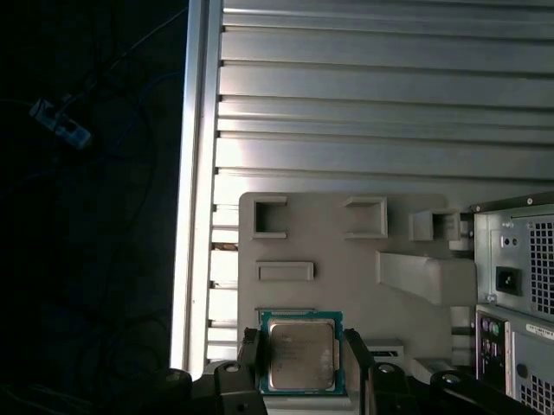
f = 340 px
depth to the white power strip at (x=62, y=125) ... 1.18 metres.
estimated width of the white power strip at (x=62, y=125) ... 0.07 metres.
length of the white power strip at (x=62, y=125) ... 0.23 metres.
